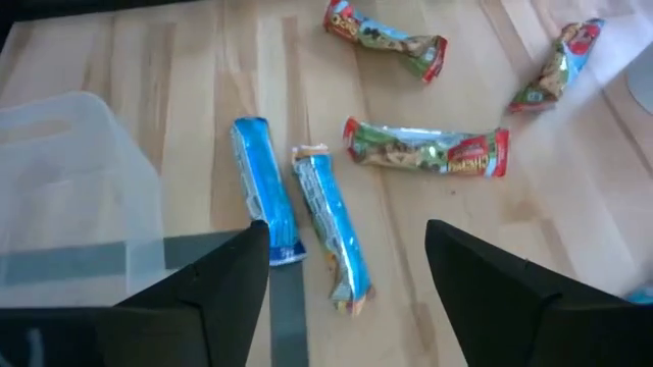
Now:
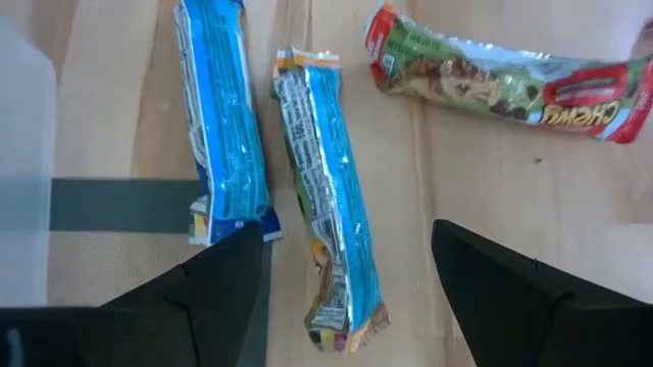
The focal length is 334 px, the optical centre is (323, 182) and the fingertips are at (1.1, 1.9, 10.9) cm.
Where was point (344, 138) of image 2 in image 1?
[338, 192]
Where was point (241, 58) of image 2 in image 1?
[272, 155]
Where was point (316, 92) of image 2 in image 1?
[319, 169]
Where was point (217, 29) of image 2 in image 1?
[258, 140]
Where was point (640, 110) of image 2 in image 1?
[502, 158]
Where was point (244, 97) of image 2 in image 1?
[276, 177]
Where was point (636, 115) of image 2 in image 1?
[501, 161]
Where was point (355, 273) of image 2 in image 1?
[353, 266]
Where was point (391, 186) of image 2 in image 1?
[368, 217]
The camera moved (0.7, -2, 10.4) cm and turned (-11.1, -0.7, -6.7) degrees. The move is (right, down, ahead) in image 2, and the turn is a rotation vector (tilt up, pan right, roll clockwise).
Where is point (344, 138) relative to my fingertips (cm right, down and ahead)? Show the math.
Same point in image 1: (338, 192)
Lens distortion: small
Corrected for the turn = (338, 192) rotated by (11.1, 0.7, 6.7) degrees = (345, 129)
Parallax in y = 129 - 138 = -9 px, too small to triangulate
Estimated depth: about 13.8 cm
Right of the camera = (x - centre x) * depth / focal length = (344 - 323) * 13.8 / 334 = 0.9 cm
Down from the camera = (y - centre y) * depth / focal length = (138 - 182) * 13.8 / 334 = -1.8 cm
From the fingertips = (right, down, depth) - fingertips = (0.9, -1.8, 13.8) - (1.1, 1.9, 10.9) = (-0.2, -3.7, 2.9) cm
Is that point where the fingertips would close? no
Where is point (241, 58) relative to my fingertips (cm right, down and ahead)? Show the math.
Same point in image 1: (272, 155)
Lens distortion: small
Corrected for the turn = (272, 155) rotated by (11.1, 0.7, 6.7) degrees = (282, 82)
Parallax in x = 282 - 241 = 41 px
Pixels from centre = 282 - 323 = -41 px
Depth = (focal length * move right - pixels from centre * move ahead) / parallax = (334 * 0.7 - (-41) * 10.4) / 41 = (233.8 - (-426.4)) / 41 = 660.2 / 41 = 16.1 cm
Right of the camera = (x - centre x) * depth / focal length = (241 - 323) * 16.1 / 334 = -4.0 cm
Down from the camera = (y - centre y) * depth / focal length = (58 - 182) * 16.1 / 334 = -6.0 cm
From the fingertips = (right, down, depth) - fingertips = (-4.0, -6.0, 16.1) - (1.1, 1.9, 10.9) = (-5.1, -7.9, 5.2) cm
Is that point where the fingertips would close? no
